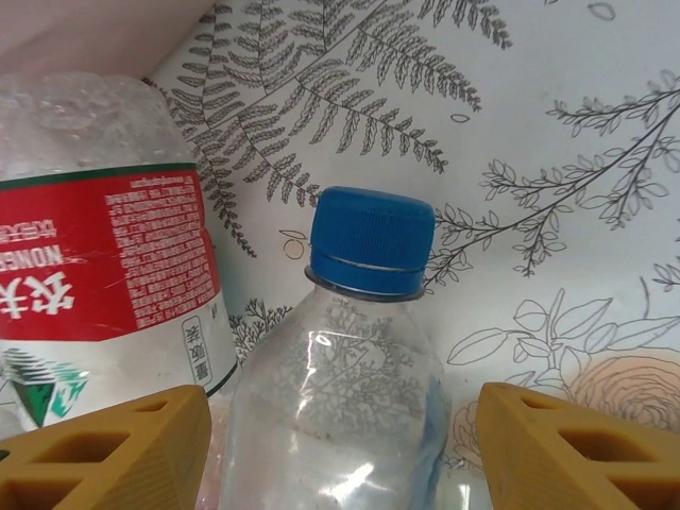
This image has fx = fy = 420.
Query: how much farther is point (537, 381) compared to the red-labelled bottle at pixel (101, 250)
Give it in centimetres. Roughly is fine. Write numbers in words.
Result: Three centimetres.
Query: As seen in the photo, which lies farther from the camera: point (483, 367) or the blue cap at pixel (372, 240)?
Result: Point (483, 367).
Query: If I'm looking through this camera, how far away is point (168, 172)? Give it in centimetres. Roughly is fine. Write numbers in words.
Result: Eleven centimetres.
